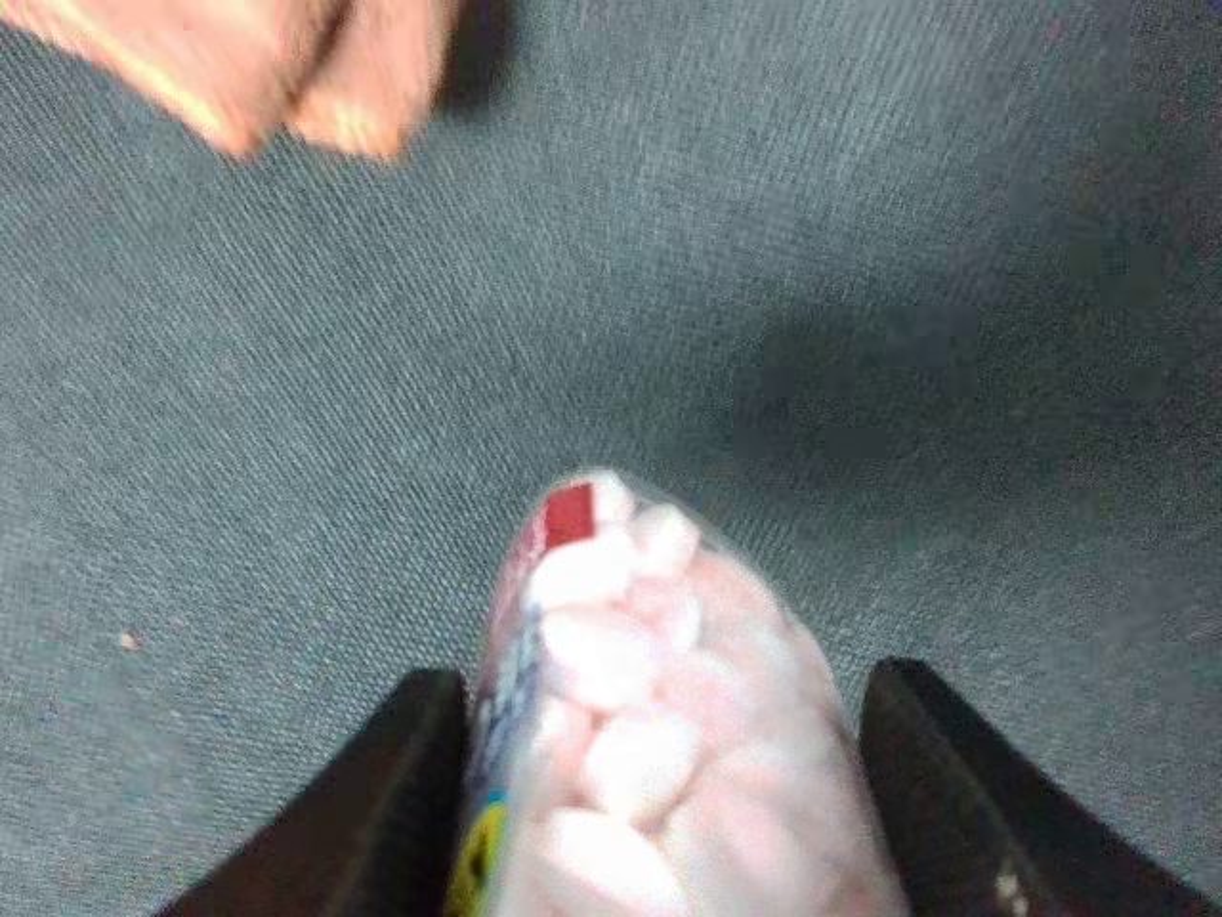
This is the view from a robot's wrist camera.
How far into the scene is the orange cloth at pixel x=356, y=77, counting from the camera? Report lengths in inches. 6.2
